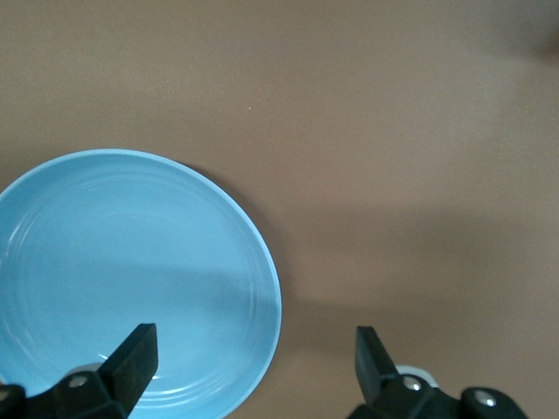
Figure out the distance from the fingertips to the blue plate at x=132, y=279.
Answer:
4 inches
